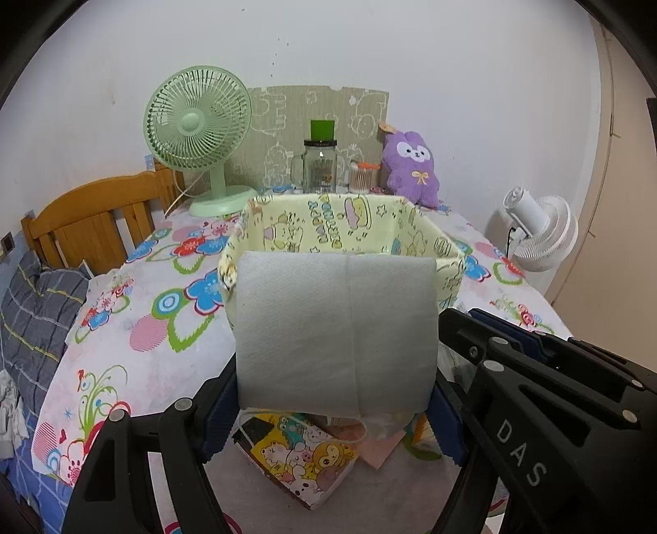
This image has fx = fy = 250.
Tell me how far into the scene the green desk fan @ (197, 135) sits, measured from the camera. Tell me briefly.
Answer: Depth: 34.2 centimetres.
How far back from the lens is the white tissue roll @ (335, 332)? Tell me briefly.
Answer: The white tissue roll @ (335, 332) sits about 9.1 centimetres away.
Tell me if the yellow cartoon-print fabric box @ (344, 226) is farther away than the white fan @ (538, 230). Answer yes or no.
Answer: No.
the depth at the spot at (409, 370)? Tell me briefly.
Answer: 8.7 centimetres or so.
